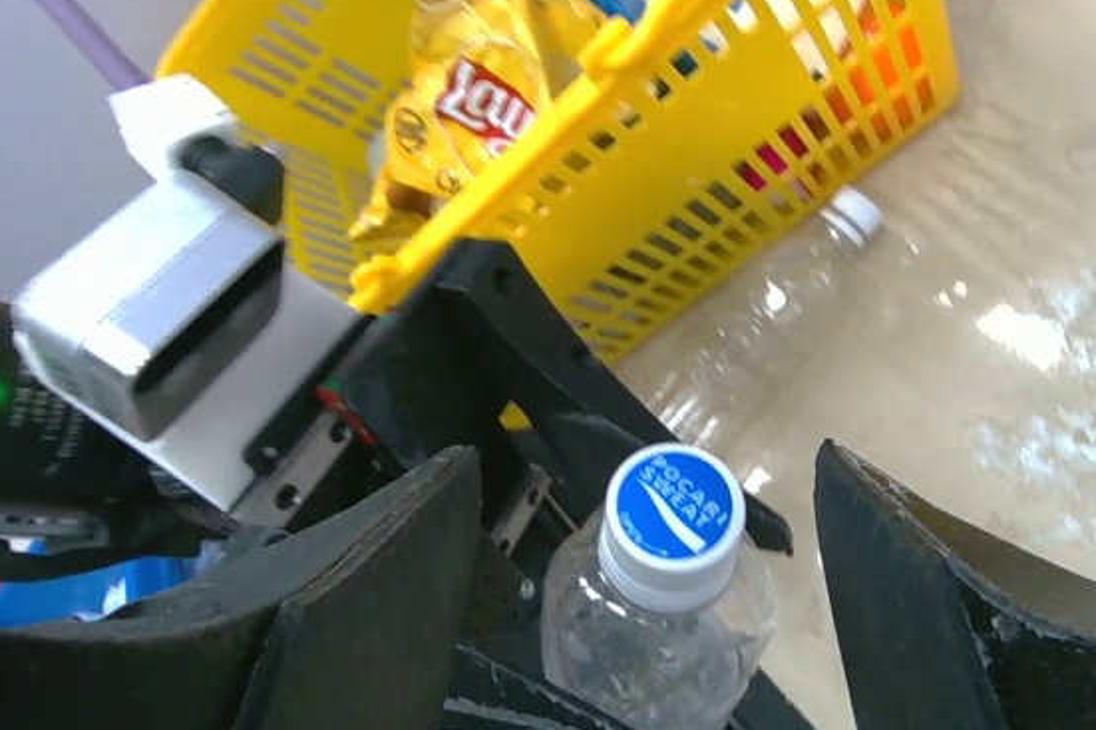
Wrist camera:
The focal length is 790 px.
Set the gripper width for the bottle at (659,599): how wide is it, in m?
about 0.058m
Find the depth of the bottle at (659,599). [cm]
about 16.9cm
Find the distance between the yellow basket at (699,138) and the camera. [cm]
about 38.2cm
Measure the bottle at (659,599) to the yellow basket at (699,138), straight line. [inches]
about 10.5in
